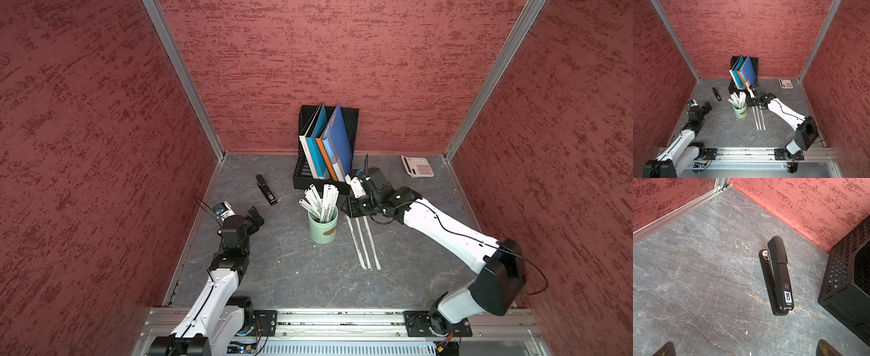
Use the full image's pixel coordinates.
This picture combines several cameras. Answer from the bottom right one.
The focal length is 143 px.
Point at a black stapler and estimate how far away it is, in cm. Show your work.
Position in the image: (778, 275)
Edges: (769, 240), (784, 315)
Span in the image = sqrt((784 - 769)**2 + (315 - 240)**2) = 76 px
True span ~ 14.6 cm
Distance = focal length * true span / span in the image = 143 * 14.6 / 76 = 27.5 cm
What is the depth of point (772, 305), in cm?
27.6
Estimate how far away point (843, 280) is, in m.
0.305
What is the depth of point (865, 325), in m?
0.296
